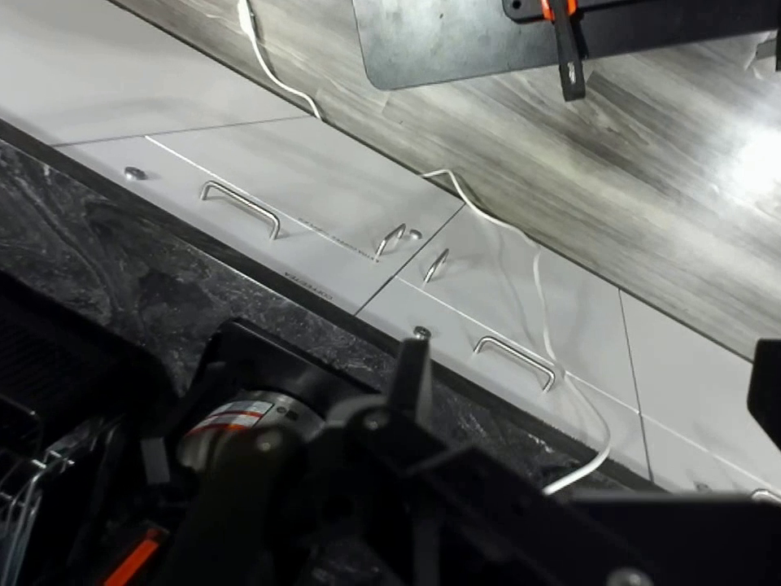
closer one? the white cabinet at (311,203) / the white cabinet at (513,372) the white cabinet at (513,372)
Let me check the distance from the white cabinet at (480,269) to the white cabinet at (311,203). 12.4 inches
